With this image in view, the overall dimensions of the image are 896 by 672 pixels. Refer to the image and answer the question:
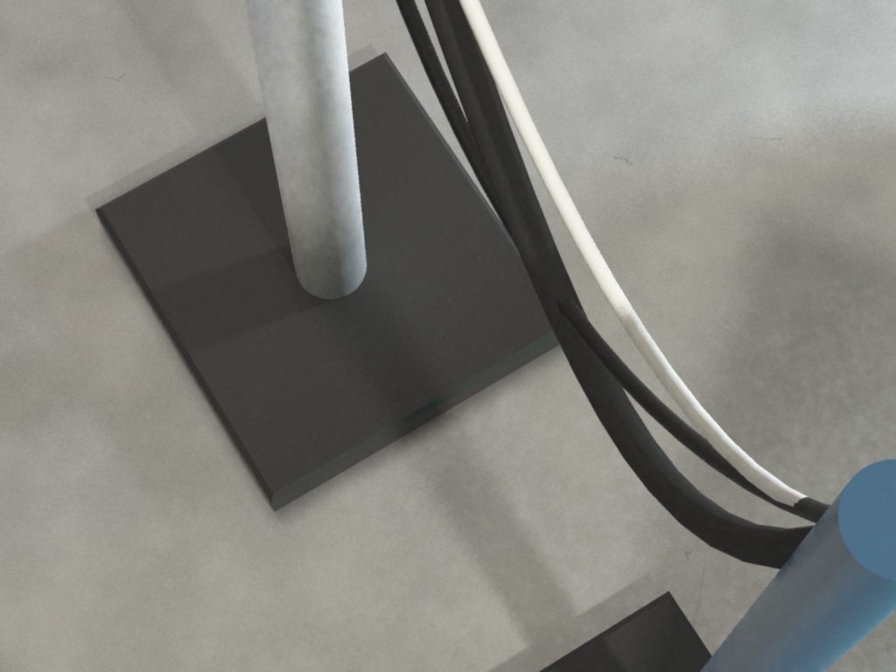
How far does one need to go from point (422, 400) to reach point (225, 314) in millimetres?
72

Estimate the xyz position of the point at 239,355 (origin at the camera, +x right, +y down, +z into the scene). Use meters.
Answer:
(-0.069, 0.007, 0.623)

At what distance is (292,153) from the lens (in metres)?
0.525

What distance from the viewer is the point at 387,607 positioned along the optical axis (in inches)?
24.03

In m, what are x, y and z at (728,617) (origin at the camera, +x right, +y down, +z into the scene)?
(0.091, 0.091, 0.610)

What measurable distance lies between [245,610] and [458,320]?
11.8 cm

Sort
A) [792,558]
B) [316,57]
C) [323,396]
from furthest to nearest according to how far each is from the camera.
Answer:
[323,396] → [316,57] → [792,558]

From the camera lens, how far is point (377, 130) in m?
0.651

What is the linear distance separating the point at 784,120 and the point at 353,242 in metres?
0.174

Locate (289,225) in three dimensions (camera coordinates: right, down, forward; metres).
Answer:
(-0.049, -0.034, 0.585)

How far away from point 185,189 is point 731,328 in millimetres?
193

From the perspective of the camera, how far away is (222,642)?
1.989 ft

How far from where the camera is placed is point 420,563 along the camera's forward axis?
61.5 cm

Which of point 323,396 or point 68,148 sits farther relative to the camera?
point 68,148

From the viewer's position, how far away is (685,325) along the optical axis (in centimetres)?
64.4

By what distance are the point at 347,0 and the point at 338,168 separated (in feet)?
0.541

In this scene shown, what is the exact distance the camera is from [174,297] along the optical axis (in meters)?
0.630

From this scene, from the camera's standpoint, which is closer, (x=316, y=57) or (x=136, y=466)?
(x=316, y=57)

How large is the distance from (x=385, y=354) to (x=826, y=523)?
0.350 metres

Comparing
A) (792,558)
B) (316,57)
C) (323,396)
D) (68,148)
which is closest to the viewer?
(792,558)

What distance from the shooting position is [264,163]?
647mm

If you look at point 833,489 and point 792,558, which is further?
point 833,489

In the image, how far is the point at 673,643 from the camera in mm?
592
